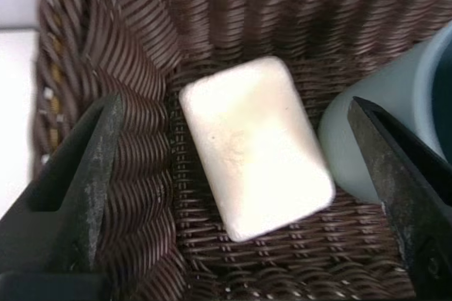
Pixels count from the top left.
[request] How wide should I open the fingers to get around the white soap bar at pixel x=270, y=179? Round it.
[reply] around 6 centimeters
